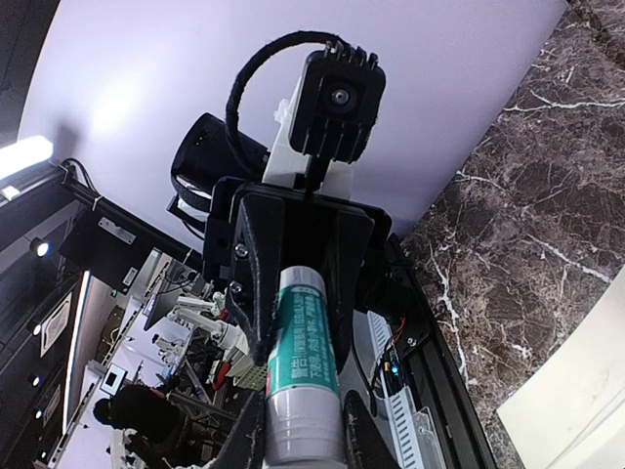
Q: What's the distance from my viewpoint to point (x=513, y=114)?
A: ~19.7 inches
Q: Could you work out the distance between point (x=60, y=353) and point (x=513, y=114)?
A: ~235.3 inches
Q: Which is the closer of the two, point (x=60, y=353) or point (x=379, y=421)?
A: point (x=379, y=421)
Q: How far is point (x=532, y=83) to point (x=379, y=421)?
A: ~25.2 inches
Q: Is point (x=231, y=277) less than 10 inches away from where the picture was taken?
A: yes
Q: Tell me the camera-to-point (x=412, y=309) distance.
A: ~20.0 inches
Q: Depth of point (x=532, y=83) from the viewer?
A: ~18.8 inches
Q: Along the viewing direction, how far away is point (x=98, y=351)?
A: ~194.3 inches
